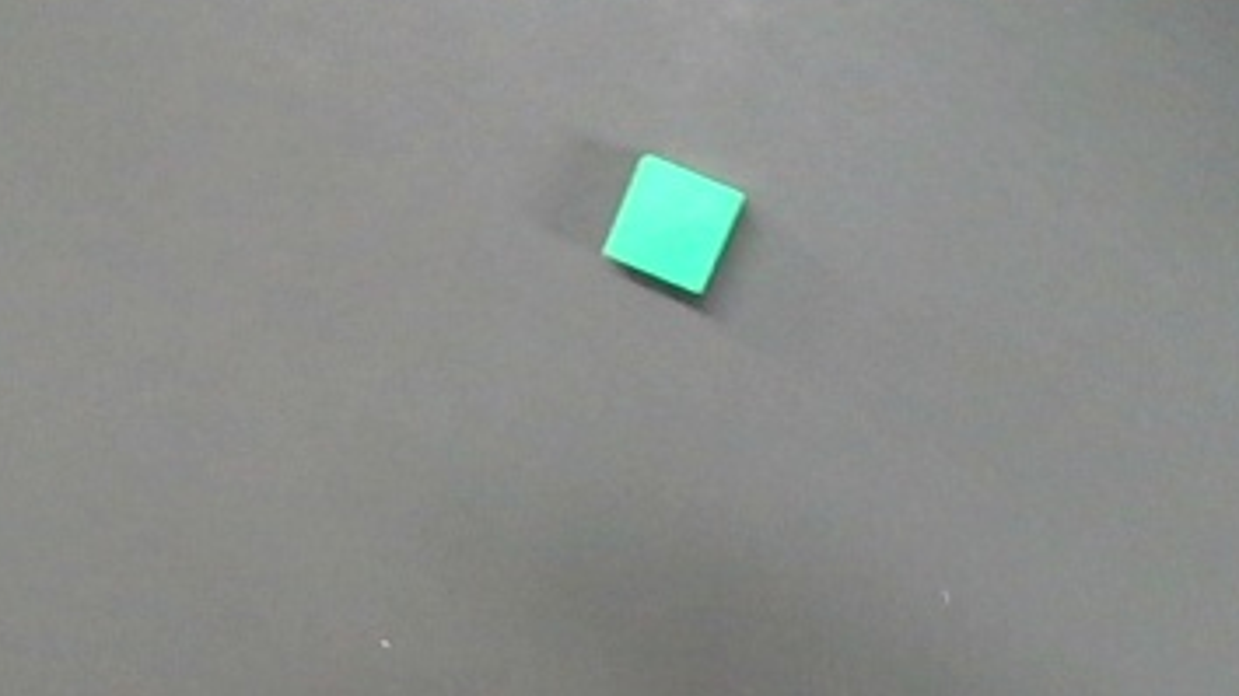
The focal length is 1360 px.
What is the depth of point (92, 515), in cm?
54.9
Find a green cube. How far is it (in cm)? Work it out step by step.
Pixel: (677, 211)
Opposite edges: (619, 203), (726, 247)
Span in pixels = √((726 − 619)² + (247 − 203)²) = 116 px
True span ≈ 3.9 cm
Distance from the camera = focal length × true span ÷ span in pixels = 1360 × 3.9 ÷ 116 = 45.7 cm
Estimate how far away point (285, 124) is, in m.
0.496
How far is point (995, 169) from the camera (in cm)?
45.2
